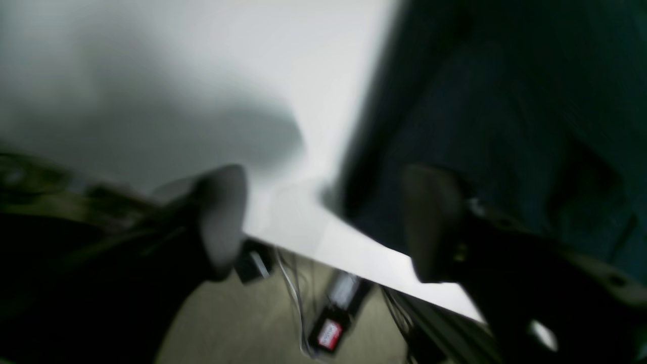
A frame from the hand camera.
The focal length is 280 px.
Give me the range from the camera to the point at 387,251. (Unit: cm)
Roughly 17.3 cm.
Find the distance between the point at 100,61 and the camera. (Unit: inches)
Roughly 5.2 in.
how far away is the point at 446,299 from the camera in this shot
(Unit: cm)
Roughly 19.1 cm.
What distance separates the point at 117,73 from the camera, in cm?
Roughly 13.4 cm.
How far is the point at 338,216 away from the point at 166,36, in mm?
Roughly 130 mm.
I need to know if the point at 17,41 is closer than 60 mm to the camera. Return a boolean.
False
